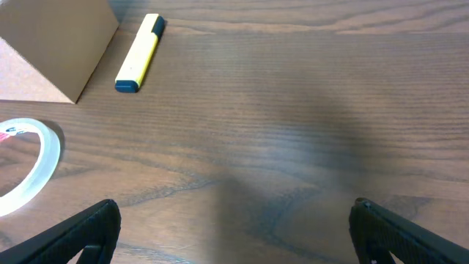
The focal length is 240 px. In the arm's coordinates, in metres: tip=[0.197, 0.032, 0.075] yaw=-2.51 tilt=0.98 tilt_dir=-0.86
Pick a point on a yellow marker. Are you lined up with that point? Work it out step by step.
Yellow marker: at (130, 74)
Going straight down, the gripper lands at: (246, 244)
Error right in the image ≈ -0.117 m
Error up in the image ≈ 0.160 m
Image right, in the arm's axes = (cos(yaw), sin(yaw)) = (cos(-2.51), sin(-2.51)) = (-0.807, -0.590)
Image up, in the arm's axes = (-sin(yaw), cos(yaw)) = (0.590, -0.807)
Move = error right × image right + error up × image up = -0.117 × (-0.807, -0.590) + 0.160 × (0.590, -0.807) = (0.189, -0.060) m
Target = tip + move = (0.197, 0.032) + (0.189, -0.060) = (0.386, -0.028) m
Length of the move = √(0.189² + (-0.060)²) = 0.198 m
Lined up (within 0.02 m)? 0.198 ≥ 0.02, so no
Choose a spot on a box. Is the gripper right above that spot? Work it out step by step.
Box: at (57, 31)
Going straight down, the gripper lands at: (246, 244)
Error right in the image ≈ -0.161 m
Error up in the image ≈ 0.164 m
Image right, in the arm's axes = (cos(yaw), sin(yaw)) = (cos(-2.51), sin(-2.51)) = (-0.807, -0.590)
Image up, in the arm's axes = (-sin(yaw), cos(yaw)) = (0.590, -0.807)
Move = error right × image right + error up × image up = -0.161 × (-0.807, -0.590) + 0.164 × (0.590, -0.807) = (0.227, -0.037) m
Target = tip + move = (0.197, 0.032) + (0.227, -0.037) = (0.424, -0.005) m
Length of the move = √(0.227² + (-0.037)²) = 0.230 m
Lined up (within 0.02 m)? 0.230 ≥ 0.02, so no
